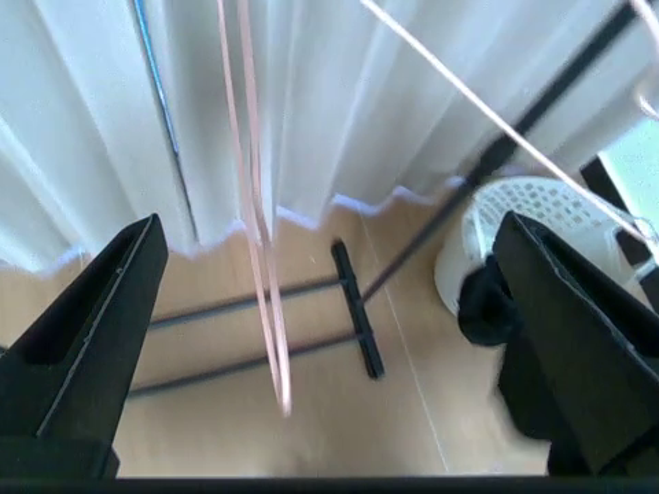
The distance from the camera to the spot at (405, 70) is 88.5 centimetres.
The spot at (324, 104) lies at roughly 85.9 centimetres from the camera.
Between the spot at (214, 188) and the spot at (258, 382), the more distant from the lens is the spot at (258, 382).
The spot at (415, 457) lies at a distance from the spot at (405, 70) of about 93.0 centimetres.
